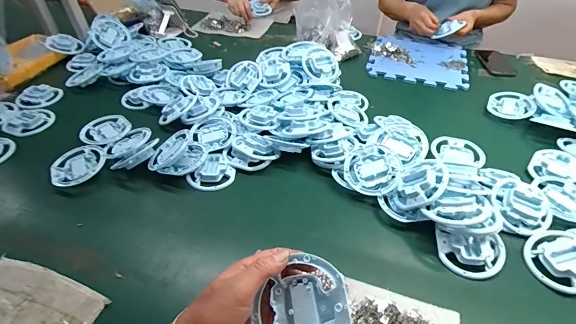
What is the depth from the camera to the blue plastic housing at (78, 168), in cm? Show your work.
Opposite edges: (50, 180), (106, 152)
Real span across the view ≈ 12.5 cm
Apparent span = sqrt((106 - 50)^2 + (180 - 152)^2) = 63 px
Focal length ≈ 330 px
Distance = focal length * real span / apparent span = 330 * 12.5 / 63 = 65.5 cm
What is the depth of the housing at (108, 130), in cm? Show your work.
Opposite edges: (80, 140), (129, 121)
Real span across the view ≈ 12.0 cm
Apparent span = sqrt((129 - 80)^2 + (140 - 121)^2) = 53 px
Distance = focal length * real span / apparent span = 330 * 12.0 / 53 = 74.7 cm
